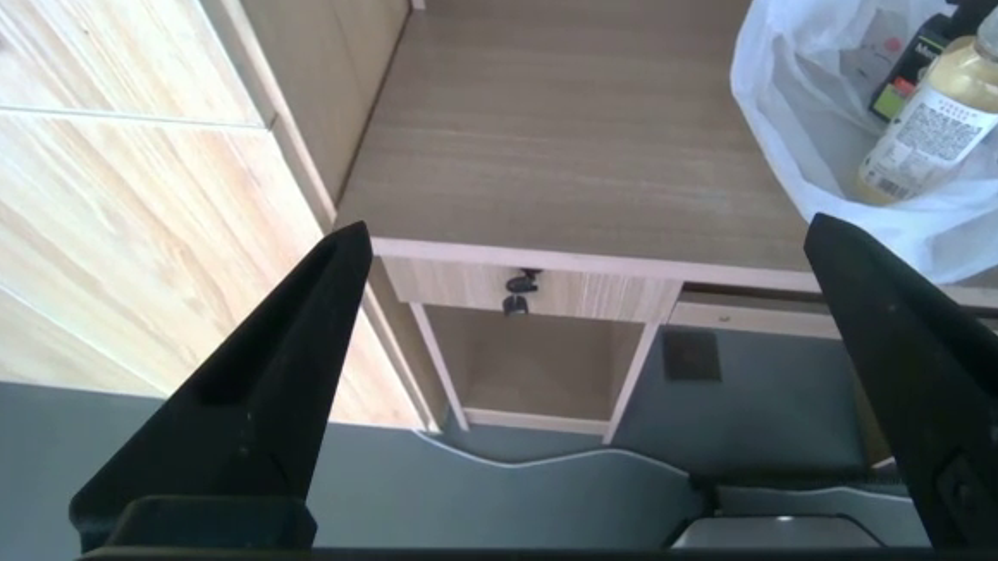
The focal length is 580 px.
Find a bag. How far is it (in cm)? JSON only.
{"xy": [833, 21], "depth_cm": 59.3}
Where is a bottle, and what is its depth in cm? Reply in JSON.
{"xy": [971, 88], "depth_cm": 40.5}
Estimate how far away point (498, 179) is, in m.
0.524
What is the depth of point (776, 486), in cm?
104.5
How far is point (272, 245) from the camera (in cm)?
53.3
